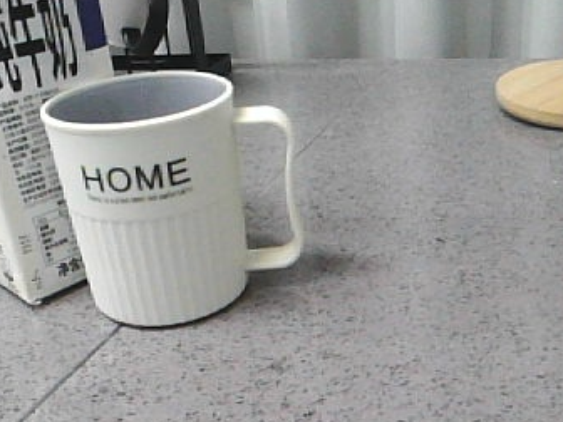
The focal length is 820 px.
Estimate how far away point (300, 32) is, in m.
0.788
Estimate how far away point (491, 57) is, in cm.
71.8
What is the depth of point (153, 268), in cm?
35.7
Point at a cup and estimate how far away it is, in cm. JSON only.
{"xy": [143, 141], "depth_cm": 32.5}
